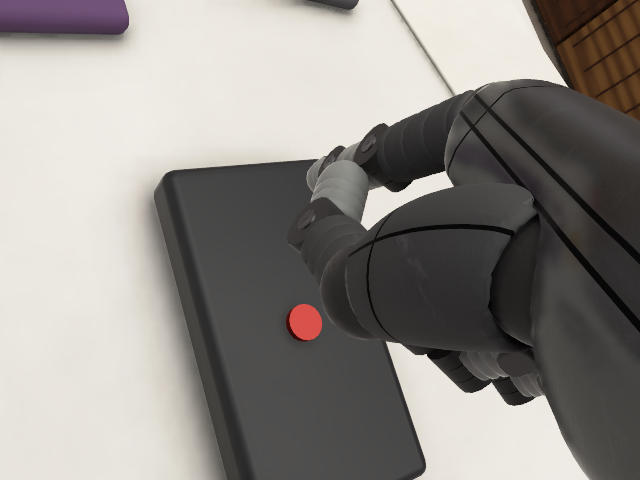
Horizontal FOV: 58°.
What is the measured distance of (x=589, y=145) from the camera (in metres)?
0.08

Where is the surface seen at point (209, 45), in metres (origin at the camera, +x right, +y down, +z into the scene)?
(-0.082, -0.145, 0.434)

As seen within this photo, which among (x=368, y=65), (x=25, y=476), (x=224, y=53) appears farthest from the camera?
(x=368, y=65)

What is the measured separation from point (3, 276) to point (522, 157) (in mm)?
305

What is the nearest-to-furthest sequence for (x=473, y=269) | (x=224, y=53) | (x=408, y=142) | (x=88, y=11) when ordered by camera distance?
1. (x=473, y=269)
2. (x=408, y=142)
3. (x=88, y=11)
4. (x=224, y=53)

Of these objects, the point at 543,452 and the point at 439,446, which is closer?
the point at 439,446

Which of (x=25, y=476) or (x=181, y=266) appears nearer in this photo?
(x=25, y=476)

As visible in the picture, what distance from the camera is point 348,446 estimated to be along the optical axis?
1.111 feet

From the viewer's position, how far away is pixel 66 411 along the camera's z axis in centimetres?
30.6

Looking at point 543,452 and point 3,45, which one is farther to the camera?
point 543,452

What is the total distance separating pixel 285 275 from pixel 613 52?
77.45 inches

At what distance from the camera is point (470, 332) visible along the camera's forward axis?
81mm

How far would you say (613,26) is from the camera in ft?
6.30

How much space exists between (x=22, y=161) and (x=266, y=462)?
0.22m

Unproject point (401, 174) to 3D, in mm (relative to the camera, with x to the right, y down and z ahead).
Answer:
(20, -16, 141)

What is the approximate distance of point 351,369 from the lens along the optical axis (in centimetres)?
35.7

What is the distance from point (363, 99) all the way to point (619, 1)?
180.9cm

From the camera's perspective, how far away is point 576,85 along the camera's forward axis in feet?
6.74

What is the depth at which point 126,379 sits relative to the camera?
0.33 m

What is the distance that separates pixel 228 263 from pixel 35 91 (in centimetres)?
16.1

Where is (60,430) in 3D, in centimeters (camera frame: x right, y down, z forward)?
(-13.5, 9.9, 30.1)

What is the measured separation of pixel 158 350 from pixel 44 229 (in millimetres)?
95

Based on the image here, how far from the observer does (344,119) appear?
47.5 centimetres
